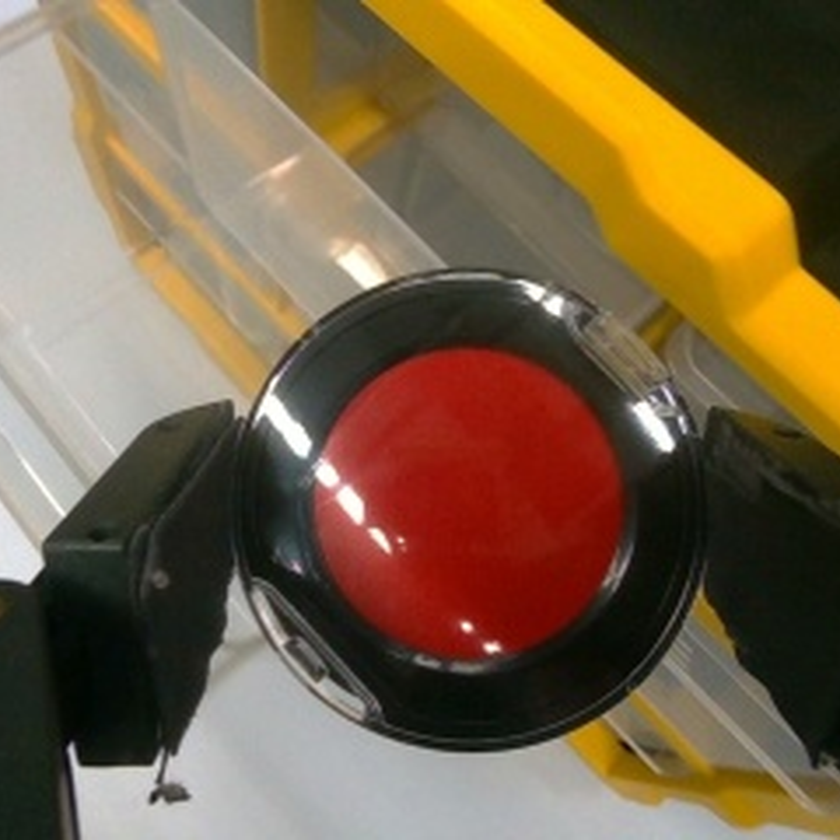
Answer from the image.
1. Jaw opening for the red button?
35mm
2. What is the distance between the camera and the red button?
85mm
